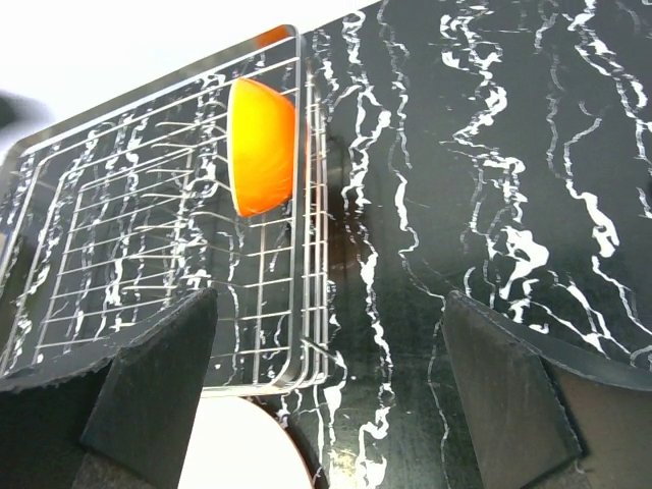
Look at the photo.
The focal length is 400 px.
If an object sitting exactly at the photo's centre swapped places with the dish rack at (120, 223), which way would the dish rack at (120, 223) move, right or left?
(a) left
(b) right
b
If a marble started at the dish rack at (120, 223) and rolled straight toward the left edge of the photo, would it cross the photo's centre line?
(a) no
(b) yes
a
